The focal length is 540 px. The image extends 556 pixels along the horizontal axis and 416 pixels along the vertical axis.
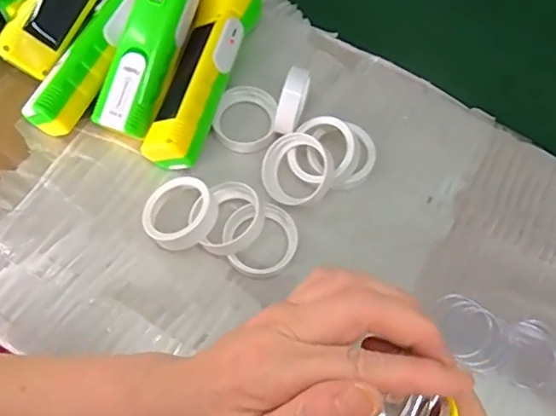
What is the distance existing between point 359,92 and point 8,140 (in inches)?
10.86

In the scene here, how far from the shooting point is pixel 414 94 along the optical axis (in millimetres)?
440

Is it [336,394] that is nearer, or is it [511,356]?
[336,394]

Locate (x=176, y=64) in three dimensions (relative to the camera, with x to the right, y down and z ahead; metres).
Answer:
(-0.077, -0.109, 0.414)

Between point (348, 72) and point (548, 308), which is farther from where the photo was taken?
point (348, 72)

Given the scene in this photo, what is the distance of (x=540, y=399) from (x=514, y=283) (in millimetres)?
79

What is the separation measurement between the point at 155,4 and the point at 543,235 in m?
0.33

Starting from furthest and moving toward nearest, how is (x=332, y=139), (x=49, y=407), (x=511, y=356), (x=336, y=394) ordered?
(x=332, y=139), (x=511, y=356), (x=49, y=407), (x=336, y=394)

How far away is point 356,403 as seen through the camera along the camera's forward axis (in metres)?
0.21

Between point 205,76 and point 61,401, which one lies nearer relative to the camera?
point 61,401

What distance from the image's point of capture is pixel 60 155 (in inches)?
16.33

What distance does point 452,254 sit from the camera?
39.8cm

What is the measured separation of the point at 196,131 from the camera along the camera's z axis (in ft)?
1.28

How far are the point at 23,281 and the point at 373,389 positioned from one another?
269mm

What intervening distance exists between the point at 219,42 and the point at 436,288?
0.24 metres

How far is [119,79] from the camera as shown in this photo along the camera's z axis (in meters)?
0.39

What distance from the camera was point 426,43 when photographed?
638 mm

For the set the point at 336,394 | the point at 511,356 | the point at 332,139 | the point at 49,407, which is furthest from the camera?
the point at 332,139

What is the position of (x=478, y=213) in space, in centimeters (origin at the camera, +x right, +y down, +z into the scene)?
(15.0, 0.4, 40.6)

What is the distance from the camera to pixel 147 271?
1.259 ft

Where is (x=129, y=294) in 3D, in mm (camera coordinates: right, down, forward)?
(-102, 60, 375)

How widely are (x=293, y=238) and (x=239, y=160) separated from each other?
7.5 cm

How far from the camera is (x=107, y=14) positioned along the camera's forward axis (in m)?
0.41
